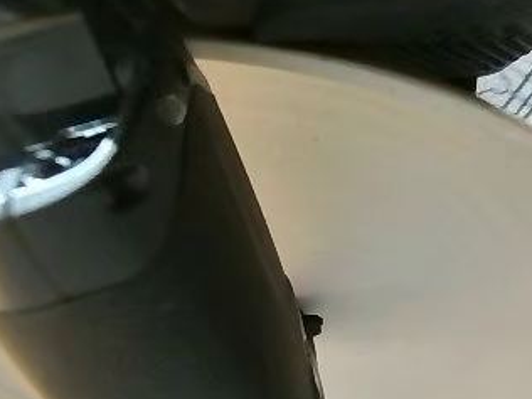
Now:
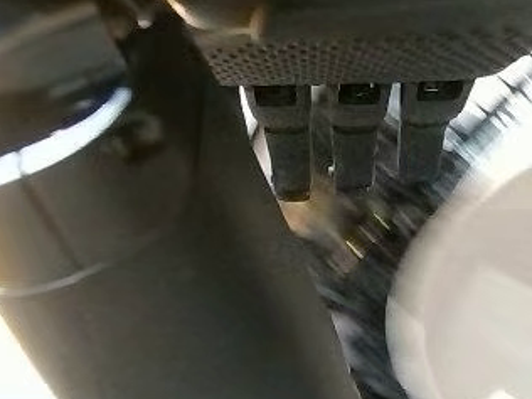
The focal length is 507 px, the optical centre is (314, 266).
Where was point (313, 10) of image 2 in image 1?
on the gripper
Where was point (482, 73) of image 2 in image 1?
on the gripper
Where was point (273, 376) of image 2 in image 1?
on the gripper
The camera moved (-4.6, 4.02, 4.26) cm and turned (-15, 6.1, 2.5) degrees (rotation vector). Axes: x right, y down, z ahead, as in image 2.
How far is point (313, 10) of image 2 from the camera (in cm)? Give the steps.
In image 1: it moves with the camera, so can't triangulate
Depth by eye ≈ 5.5 cm
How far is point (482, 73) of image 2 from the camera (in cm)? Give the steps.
In image 1: it moves with the camera, so can't triangulate
Depth by eye ≈ 8.0 cm
